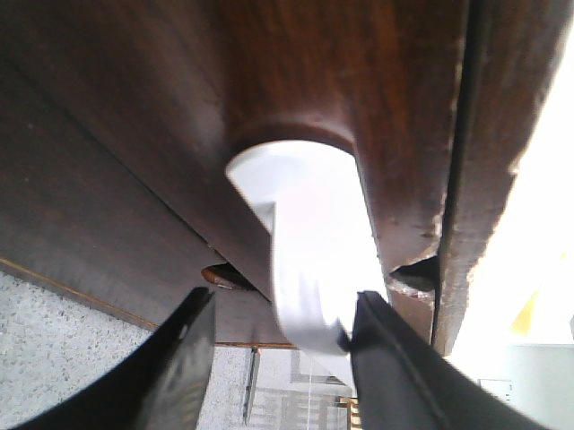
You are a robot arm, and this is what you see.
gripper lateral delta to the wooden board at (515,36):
right by 0.037 m
